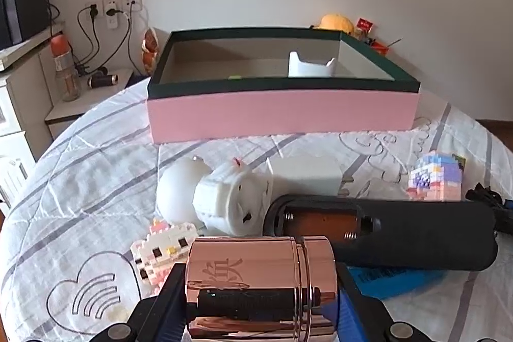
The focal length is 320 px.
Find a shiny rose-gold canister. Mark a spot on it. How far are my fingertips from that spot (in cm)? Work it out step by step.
Where the fingertips would meet: at (256, 271), depth ≈ 13.1 cm
Shiny rose-gold canister: at (244, 267), depth ≈ 10.2 cm
Forward = object depth − fingertip depth = 10.2 − 13.1 = -2.9 cm
Right of the fingertips ≈ -0.4 cm
Down from the fingertips ≈ -0.9 cm
Distance = √(forward² + right² + down²) = √((-2.9)² + (-0.4)² + (-0.9)²) = 3.1 cm
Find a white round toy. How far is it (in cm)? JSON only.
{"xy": [229, 195], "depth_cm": 17.1}
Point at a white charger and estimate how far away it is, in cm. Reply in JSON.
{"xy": [305, 172], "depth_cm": 20.2}
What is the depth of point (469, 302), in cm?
15.7
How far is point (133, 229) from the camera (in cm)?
20.4
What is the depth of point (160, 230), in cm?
17.6
